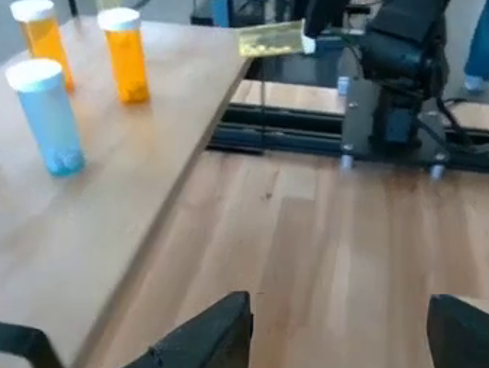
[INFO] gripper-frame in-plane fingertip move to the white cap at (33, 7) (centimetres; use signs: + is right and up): [-19.9, 9.3]
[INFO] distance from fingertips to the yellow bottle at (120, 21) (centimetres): 29.2
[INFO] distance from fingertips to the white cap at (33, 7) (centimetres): 33.8
